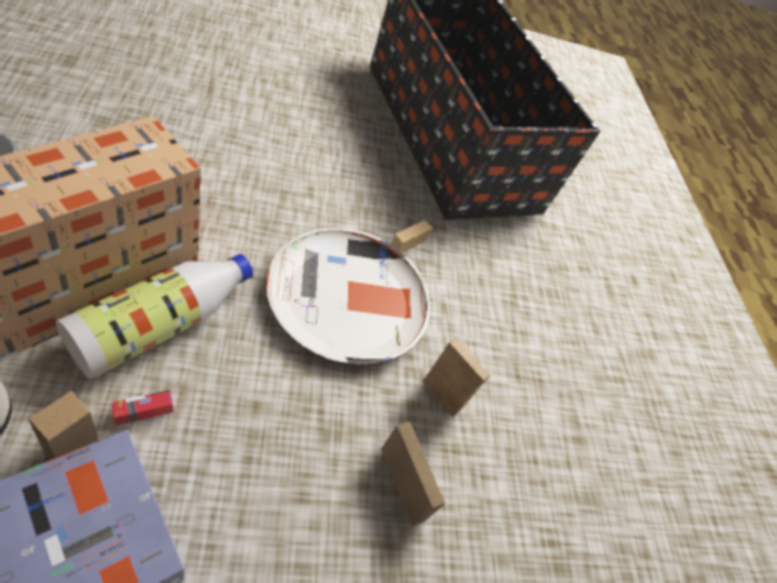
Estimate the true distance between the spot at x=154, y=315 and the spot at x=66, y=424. about 126 mm
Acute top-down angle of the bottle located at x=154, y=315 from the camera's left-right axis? about 45°
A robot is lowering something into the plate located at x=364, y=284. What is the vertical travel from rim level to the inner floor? about 15 mm
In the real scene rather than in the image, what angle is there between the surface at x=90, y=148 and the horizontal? about 0°
